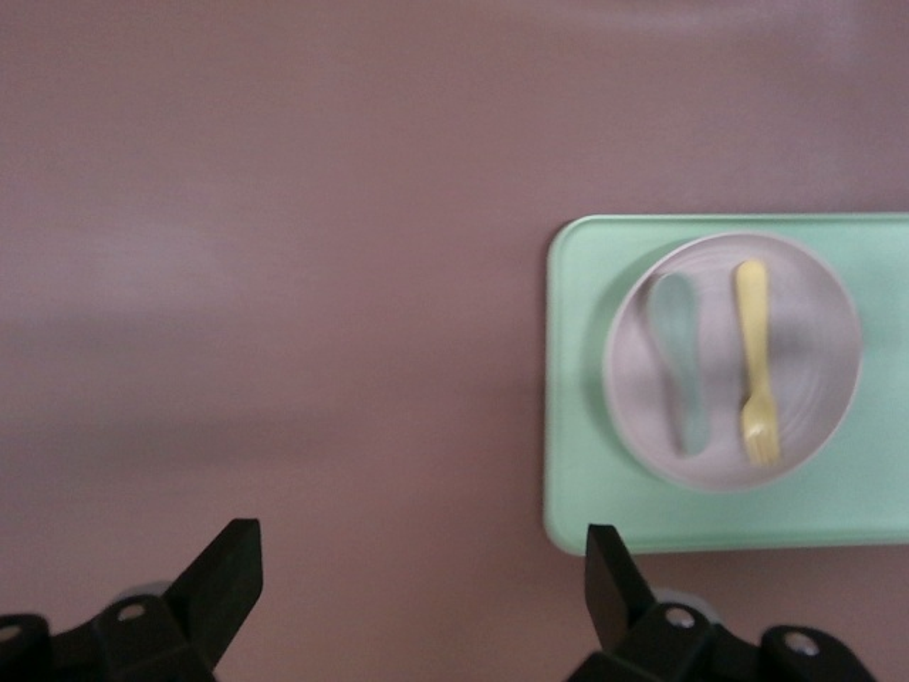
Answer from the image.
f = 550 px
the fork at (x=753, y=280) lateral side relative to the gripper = right
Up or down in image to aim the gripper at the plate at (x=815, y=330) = up
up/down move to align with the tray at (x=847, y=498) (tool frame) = 3.4 inches down
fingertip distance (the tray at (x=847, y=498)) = 17.2 inches
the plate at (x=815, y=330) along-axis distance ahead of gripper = 10.3 inches
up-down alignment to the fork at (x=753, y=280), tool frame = 3.6 inches up
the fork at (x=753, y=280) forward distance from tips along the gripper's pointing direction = 10.2 inches
